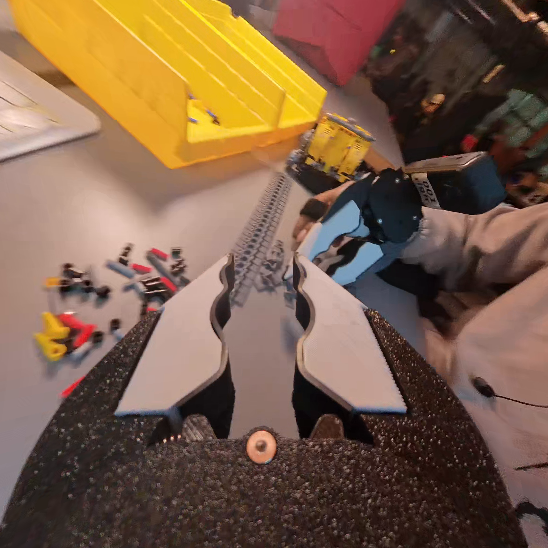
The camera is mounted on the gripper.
**Can you tell how far the surface at (503, 41) is from the camera? I need it in cm.**
roughly 426.0 centimetres

**how far away is the long grey track strip at (261, 216) from the camera in this shot
I need it in cm.**
roughly 35.7 centimetres

**whats closer to the camera the yellow model at (337, 150) or the surface at (311, 61)**
the yellow model at (337, 150)

